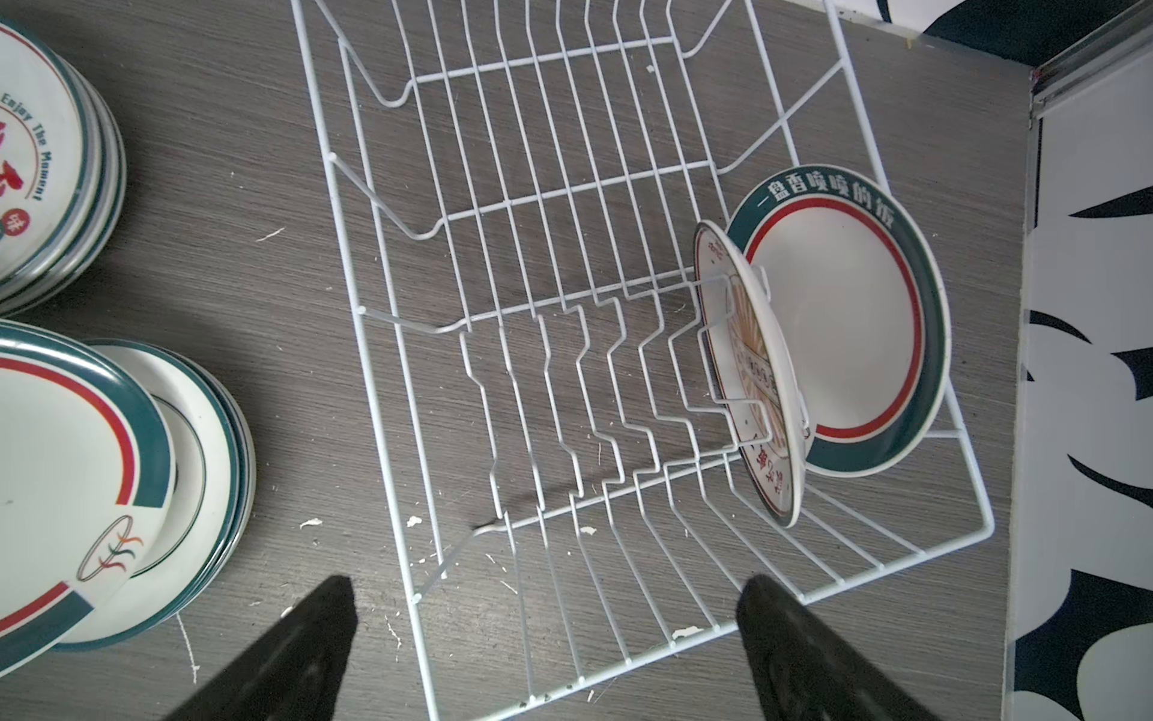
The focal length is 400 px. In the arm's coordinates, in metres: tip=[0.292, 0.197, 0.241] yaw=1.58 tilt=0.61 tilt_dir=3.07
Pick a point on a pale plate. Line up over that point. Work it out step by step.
Pale plate: at (86, 444)
Where the gripper would land: (542, 487)
Offset right in the image: about -0.284 m
Offset up in the image: about 0.026 m
Image right, in the arm's axes = (cos(yaw), sin(yaw)) = (cos(1.58), sin(1.58)) = (-0.009, 1.000)
Image up, in the arm's axes = (-sin(yaw), cos(yaw)) = (-1.000, -0.009)
Move = offset right * image right + offset up * image up = -0.284 * (-0.009, 1.000) + 0.026 * (-1.000, -0.009) = (-0.023, -0.284) m
Goal = tip + move = (0.292, 0.197) + (-0.023, -0.284) = (0.269, -0.087) m
Distance to move = sqrt((-0.023)^2 + (-0.284)^2) = 0.285 m
Lined up before the move (within 0.02 m)? 0.285 >= 0.02, so no
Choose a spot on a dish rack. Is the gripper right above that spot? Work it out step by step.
Dish rack: at (570, 173)
Where the gripper would land: (542, 487)
Offset right in the image: about 0.022 m
Offset up in the image: about 0.239 m
Image right, in the arm's axes = (cos(yaw), sin(yaw)) = (cos(1.58), sin(1.58)) = (-0.009, 1.000)
Image up, in the arm's axes = (-sin(yaw), cos(yaw)) = (-1.000, -0.009)
Move = offset right * image right + offset up * image up = 0.022 * (-0.009, 1.000) + 0.239 * (-1.000, -0.009) = (-0.239, 0.020) m
Goal = tip + move = (0.292, 0.197) + (-0.239, 0.020) = (0.053, 0.217) m
Distance to move = sqrt((-0.239)^2 + 0.020^2) = 0.240 m
Lined up (within 0.02 m)? 0.240 >= 0.02, so no
